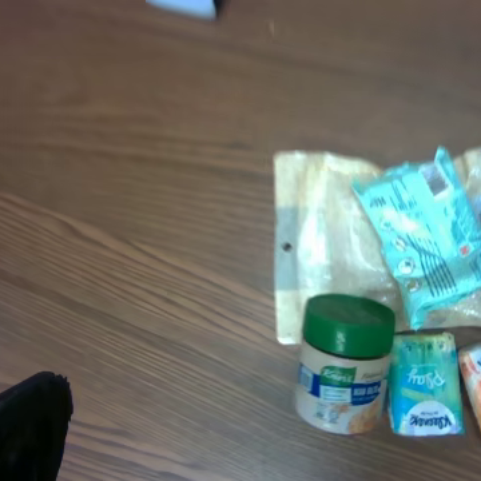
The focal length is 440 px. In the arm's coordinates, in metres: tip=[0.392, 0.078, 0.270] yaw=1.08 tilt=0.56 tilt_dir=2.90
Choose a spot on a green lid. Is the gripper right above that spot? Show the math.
Green lid: pixel (350, 322)
Where the gripper would land: (337, 324)
Offset right in the picture ≈ 0.008 m
Offset up in the picture ≈ 0.001 m
Picture right, in the arm's axes = (cos(yaw), sin(yaw)) = (cos(1.08), sin(1.08)) = (0.471, 0.882)
Picture up, in the arm's axes = (-sin(yaw), cos(yaw)) = (-0.882, 0.471)
Move = offset right · picture right + offset up · picture up = 0.008 · (0.471, 0.882) + 0.001 · (-0.882, 0.471) = (0.003, 0.008) m
Goal = tip + move = (0.392, 0.078) + (0.003, 0.008) = (0.395, 0.086) m
Length of the move = √(0.003² + 0.008²) = 0.009 m
Lined up (within 0.02 m)? 0.009 < 0.02, so yes
